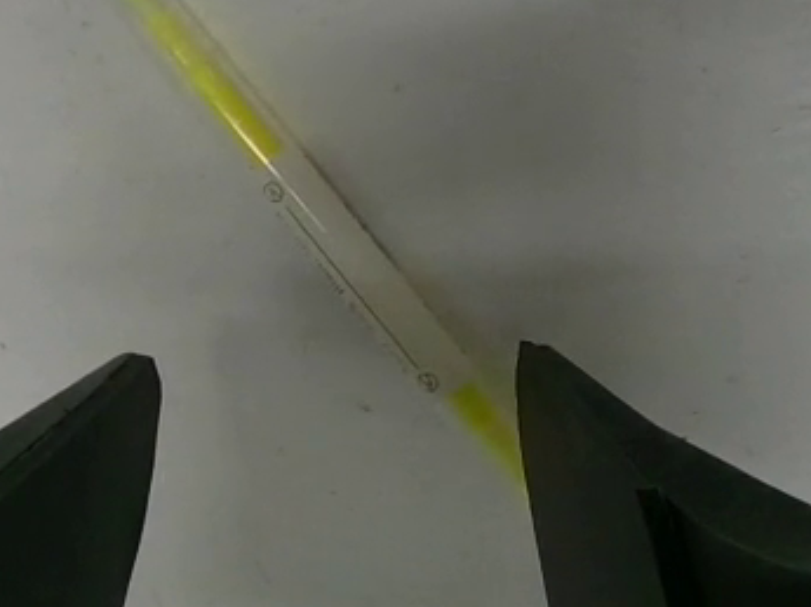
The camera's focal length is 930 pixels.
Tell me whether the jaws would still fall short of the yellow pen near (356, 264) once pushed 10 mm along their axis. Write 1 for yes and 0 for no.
1
